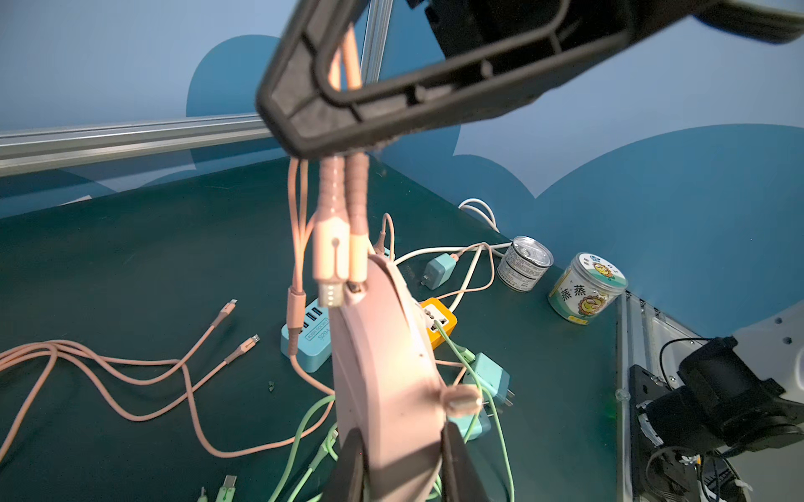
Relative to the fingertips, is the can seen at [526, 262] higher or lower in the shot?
higher
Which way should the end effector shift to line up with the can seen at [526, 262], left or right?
right
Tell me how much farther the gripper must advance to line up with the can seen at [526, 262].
about 35.1 centimeters
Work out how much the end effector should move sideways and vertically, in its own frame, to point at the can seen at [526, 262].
21.1 centimeters to the right, then 10.6 centimeters down
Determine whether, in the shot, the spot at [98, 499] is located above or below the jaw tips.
below
